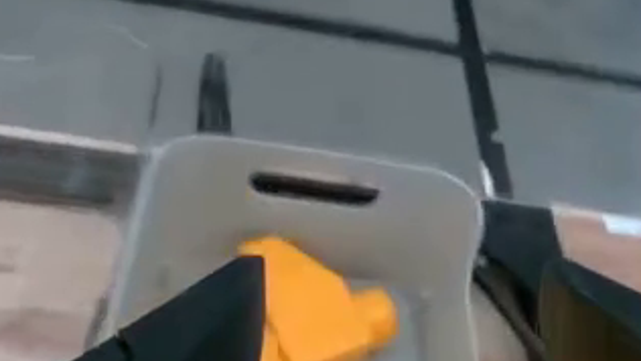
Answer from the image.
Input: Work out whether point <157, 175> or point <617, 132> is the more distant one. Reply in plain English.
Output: Point <617, 132> is further.
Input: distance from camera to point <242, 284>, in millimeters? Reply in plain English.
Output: Its depth is about 94 mm.
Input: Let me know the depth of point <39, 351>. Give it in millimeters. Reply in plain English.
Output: Roughly 284 mm from the viewpoint.
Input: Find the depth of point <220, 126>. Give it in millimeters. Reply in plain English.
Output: About 338 mm from the camera.
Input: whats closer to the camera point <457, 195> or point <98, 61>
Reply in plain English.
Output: Point <457, 195>, by the look of it.
